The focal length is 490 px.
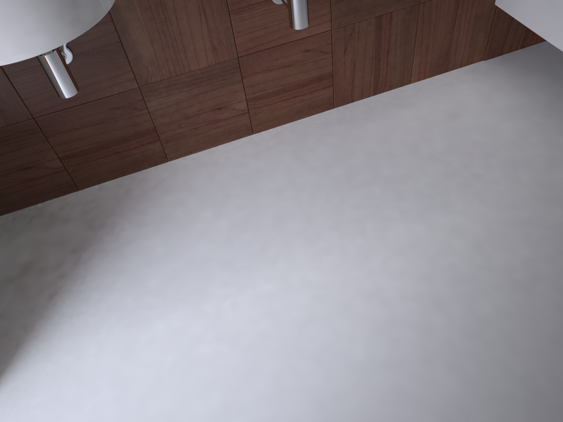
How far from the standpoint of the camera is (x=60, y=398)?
1.21 metres

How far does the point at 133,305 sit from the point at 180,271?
0.16 metres

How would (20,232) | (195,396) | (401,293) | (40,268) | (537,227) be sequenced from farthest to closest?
(20,232) > (40,268) > (537,227) > (401,293) > (195,396)

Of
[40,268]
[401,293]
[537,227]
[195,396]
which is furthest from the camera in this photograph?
[40,268]

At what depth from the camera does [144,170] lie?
1.70 metres

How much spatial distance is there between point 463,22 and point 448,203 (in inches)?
27.9

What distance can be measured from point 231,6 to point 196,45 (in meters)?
0.15

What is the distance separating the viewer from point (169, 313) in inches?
52.3

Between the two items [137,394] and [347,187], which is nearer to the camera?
[137,394]

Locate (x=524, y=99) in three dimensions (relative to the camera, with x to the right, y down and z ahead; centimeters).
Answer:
(86, -40, 173)

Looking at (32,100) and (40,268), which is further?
(40,268)

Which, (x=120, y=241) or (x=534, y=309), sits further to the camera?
(x=120, y=241)

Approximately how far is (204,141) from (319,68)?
1.53ft

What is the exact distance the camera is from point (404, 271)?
1.33 meters

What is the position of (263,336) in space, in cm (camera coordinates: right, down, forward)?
(-5, 32, 126)

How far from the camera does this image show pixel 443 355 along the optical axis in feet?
3.86

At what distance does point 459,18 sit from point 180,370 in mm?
1468

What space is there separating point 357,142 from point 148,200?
2.40 feet

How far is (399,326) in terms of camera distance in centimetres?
124

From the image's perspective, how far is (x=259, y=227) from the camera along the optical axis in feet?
4.87

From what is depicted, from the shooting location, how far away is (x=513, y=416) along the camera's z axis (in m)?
1.07

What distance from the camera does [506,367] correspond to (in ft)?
3.75

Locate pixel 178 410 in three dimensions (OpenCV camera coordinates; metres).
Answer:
(-0.24, 0.47, 1.16)
